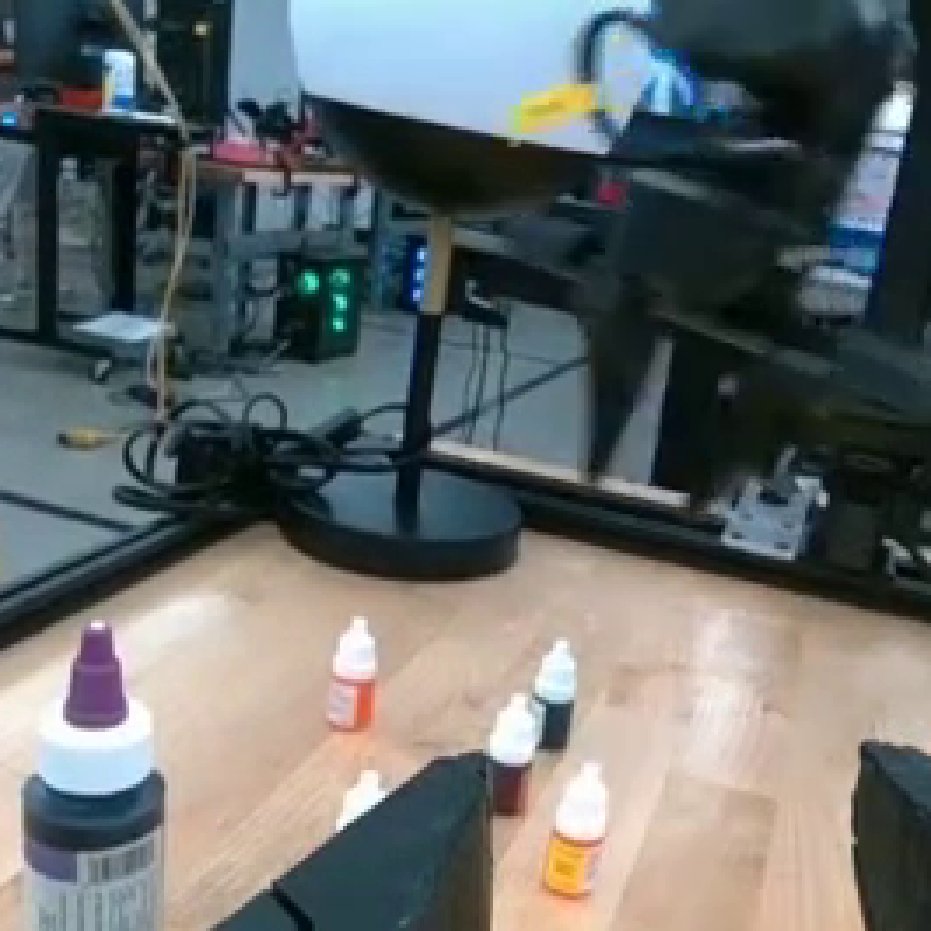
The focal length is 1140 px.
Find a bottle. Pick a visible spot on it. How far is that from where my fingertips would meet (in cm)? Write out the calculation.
Where the fingertips would meet: at (664, 778), depth ≈ 11.0 cm
Bottle: at (96, 799), depth ≈ 27.6 cm
Ahead = object depth - fingertip depth = 27.6 - 11.0 = 16.6 cm
Right of the fingertips ≈ -12.3 cm
Down from the fingertips ≈ 3.5 cm
Straight-line distance = sqrt(ahead^2 + right^2 + down^2) = sqrt(16.6^2 + (-12.3)^2 + 3.5^2) = 21.0 cm
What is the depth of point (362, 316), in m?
5.328
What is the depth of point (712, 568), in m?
0.765
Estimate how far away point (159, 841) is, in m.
0.296
